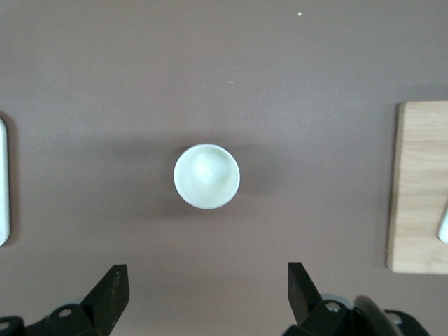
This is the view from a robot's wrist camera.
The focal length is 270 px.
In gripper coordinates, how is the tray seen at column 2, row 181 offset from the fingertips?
Left 0.334 m, up 0.010 m, forward 0.261 m.

